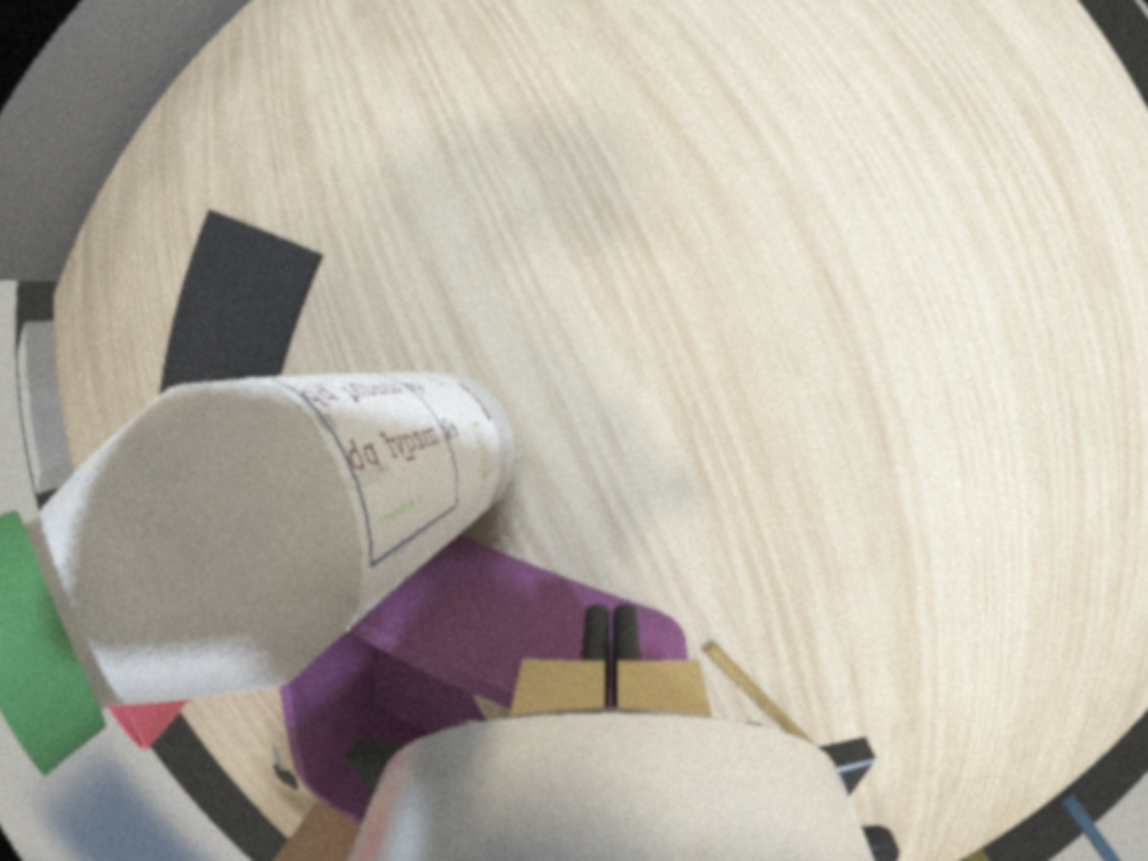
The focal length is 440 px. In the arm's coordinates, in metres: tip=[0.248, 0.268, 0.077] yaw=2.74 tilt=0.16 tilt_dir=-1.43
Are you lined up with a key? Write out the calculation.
Key: at (283, 771)
Spot straight below the gripper: (623, 543)
Offset right in the image ≈ -0.252 m
Offset up in the image ≈ -0.211 m
Image right, in the arm's axes = (cos(yaw), sin(yaw)) = (cos(2.74), sin(2.74)) = (-0.920, 0.391)
Image up, in the arm's axes = (-sin(yaw), cos(yaw)) = (-0.391, -0.920)
Move = offset right × image right + offset up × image up = -0.252 × (-0.920, 0.391) + (-0.211) × (-0.391, -0.920) = (0.314, 0.096) m
Goal = tip + move = (0.248, 0.268) + (0.314, 0.096) = (0.562, 0.364) m
Length of the move = √(0.314² + 0.096²) = 0.328 m
Lined up (within 0.02 m)? 0.328 ≥ 0.02, so no
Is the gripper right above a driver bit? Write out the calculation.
Driver bit: at (753, 691)
Spot straight below the gripper: (623, 543)
Offset right in the image ≈ 0.053 m
Offset up in the image ≈ -0.062 m
Image right, in the arm's axes = (cos(yaw), sin(yaw)) = (cos(2.74), sin(2.74)) = (-0.920, 0.391)
Image up, in the arm's axes = (-sin(yaw), cos(yaw)) = (-0.391, -0.920)
Move = offset right × image right + offset up × image up = 0.053 × (-0.920, 0.391) + (-0.062) × (-0.391, -0.920) = (-0.025, 0.078) m
Goal = tip + move = (0.248, 0.268) + (-0.025, 0.078) = (0.223, 0.346) m
Length of the move = √((-0.025)² + 0.078²) = 0.082 m
Lined up (within 0.02 m)? 0.082 ≥ 0.02, so no
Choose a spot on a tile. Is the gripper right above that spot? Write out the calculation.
Tile: at (237, 304)
Spot straight below the gripper: (623, 543)
Offset right in the image ≈ -0.177 m
Offset up in the image ≈ 0.101 m
Image right, in the arm's axes = (cos(yaw), sin(yaw)) = (cos(2.74), sin(2.74)) = (-0.920, 0.391)
Image up, in the arm's axes = (-sin(yaw), cos(yaw)) = (-0.391, -0.920)
Move = offset right × image right + offset up × image up = -0.177 × (-0.920, 0.391) + 0.101 × (-0.391, -0.920) = (0.123, -0.162) m
Goal = tip + move = (0.248, 0.268) + (0.123, -0.162) = (0.371, 0.106) m
Length of the move = √(0.123² + (-0.162)²) = 0.203 m
Lined up (within 0.02 m)? 0.203 ≥ 0.02, so no
